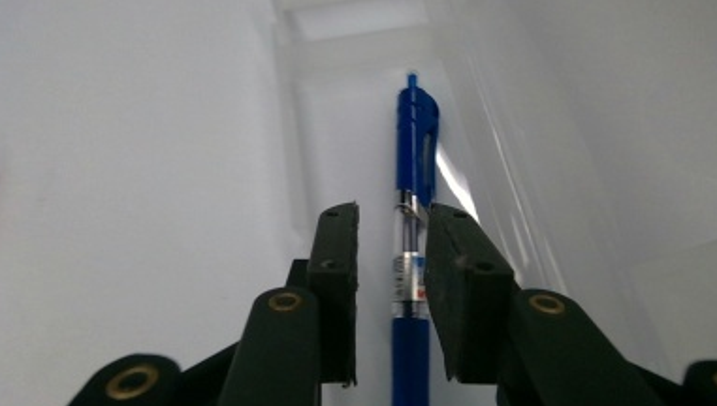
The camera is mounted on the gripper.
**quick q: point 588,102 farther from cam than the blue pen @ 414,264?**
Yes

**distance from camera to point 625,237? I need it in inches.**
Roughly 5.6 in from the viewpoint.

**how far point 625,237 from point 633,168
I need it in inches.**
Close to 1.1 in.

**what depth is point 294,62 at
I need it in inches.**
7.0 in from the camera.

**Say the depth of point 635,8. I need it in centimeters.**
18.2 cm or so.

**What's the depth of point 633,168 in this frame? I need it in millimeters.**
151 mm from the camera.

